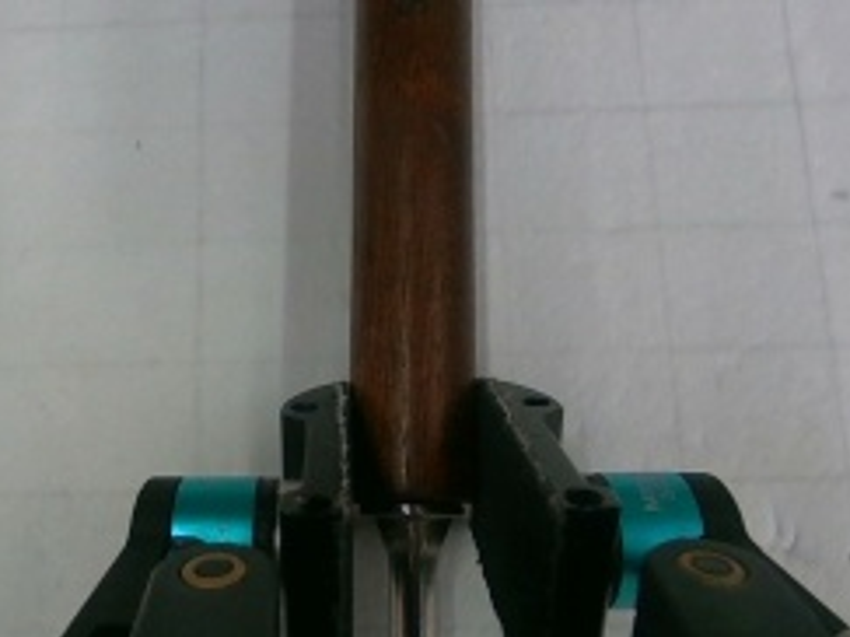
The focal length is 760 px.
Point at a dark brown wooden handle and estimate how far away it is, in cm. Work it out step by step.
Pixel: (414, 215)
Endpoints: (355, 252), (470, 252)
Apparent size = 470 - 355 = 115 px
True size ≈ 1.4 cm
Distance = focal length · true size / apparent size = 760 · 1.4 / 115 = 9.3 cm
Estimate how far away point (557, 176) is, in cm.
11.8
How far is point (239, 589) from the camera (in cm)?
5.8
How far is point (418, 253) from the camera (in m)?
0.093
